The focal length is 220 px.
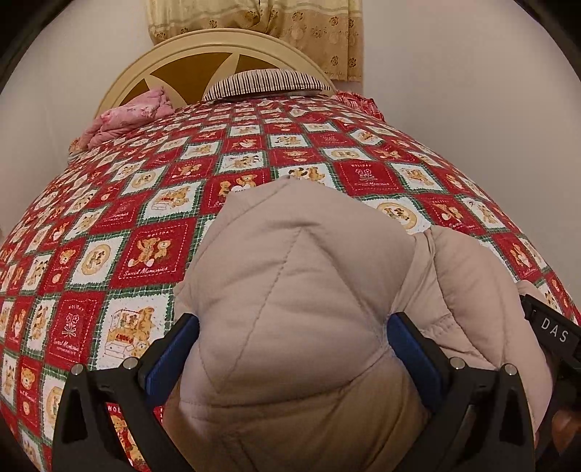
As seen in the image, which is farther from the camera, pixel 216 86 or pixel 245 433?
pixel 216 86

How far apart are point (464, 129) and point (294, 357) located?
5.050ft

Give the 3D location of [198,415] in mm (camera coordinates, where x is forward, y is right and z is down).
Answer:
(67, -37, 67)

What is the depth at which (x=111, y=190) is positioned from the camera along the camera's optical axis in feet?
0.861

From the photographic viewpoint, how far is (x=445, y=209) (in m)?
0.212

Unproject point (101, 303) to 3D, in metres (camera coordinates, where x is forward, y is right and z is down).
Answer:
(0.127, -0.151, 0.043)

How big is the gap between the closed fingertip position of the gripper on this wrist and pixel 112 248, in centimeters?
18.5

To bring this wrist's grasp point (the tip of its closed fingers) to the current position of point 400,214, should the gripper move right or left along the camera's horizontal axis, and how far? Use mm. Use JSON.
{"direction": "right", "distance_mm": 109}

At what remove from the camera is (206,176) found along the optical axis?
26.1 cm

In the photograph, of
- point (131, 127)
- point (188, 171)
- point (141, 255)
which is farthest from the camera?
point (131, 127)

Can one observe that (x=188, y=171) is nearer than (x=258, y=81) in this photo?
Yes

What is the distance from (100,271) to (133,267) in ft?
0.141

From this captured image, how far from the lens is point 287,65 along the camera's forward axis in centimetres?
105.1

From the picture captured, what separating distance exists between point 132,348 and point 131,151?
0.544 meters

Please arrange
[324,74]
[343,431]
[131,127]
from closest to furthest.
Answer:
1. [343,431]
2. [131,127]
3. [324,74]

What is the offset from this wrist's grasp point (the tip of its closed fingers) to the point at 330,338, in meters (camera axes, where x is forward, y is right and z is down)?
(-0.048, 0.016, 0.000)

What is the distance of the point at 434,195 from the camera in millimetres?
233

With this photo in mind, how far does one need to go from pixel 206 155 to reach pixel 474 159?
1423 millimetres

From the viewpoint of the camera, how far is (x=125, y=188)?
0.854 feet

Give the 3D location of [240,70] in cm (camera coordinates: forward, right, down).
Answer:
(102.7, -31.0, -109.3)

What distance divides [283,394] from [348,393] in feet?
0.085

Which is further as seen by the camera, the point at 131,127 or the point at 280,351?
the point at 131,127

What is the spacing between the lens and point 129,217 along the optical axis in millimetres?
205

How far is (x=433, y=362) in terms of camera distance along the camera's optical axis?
0.201 feet

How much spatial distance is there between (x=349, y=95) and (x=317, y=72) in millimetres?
260

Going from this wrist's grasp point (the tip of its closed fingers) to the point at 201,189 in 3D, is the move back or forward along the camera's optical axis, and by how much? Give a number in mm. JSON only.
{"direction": "forward", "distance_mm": 106}

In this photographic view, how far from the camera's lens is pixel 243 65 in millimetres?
1008
